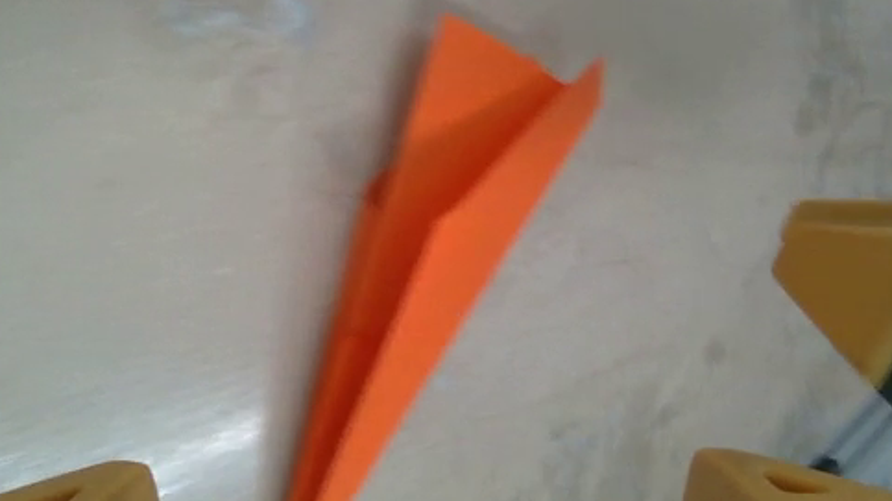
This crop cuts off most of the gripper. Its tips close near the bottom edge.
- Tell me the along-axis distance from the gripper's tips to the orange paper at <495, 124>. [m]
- approximately 0.160 metres
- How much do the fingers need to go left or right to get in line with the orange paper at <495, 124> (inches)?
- right by 1.1 inches
